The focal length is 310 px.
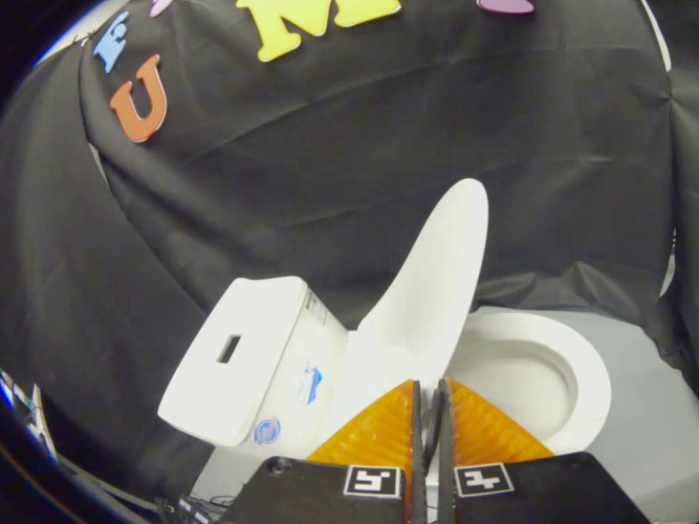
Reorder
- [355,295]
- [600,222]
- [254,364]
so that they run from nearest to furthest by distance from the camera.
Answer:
[254,364] → [600,222] → [355,295]

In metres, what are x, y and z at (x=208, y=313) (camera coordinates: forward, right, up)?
(1.400, -0.717, -0.280)

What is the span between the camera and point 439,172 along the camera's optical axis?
2.733ft

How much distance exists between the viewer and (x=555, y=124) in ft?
2.014

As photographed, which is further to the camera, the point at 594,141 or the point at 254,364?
the point at 594,141

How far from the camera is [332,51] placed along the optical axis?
0.624 m

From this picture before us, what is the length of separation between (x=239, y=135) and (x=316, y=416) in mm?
923

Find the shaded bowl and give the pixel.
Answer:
[521,382]

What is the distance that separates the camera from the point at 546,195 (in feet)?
2.544

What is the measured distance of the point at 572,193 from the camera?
0.725m

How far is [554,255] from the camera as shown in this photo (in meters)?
0.900

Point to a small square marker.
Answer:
(372, 480)

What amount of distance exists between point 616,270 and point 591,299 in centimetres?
16.6

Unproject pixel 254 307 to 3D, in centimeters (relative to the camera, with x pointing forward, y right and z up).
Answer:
(56.0, -18.3, -9.6)

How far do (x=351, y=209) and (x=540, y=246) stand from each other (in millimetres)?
663

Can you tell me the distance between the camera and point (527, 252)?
0.944m

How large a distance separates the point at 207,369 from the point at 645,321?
50.08 inches

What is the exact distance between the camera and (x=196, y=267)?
4.404 ft

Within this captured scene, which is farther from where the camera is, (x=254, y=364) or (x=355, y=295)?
(x=355, y=295)
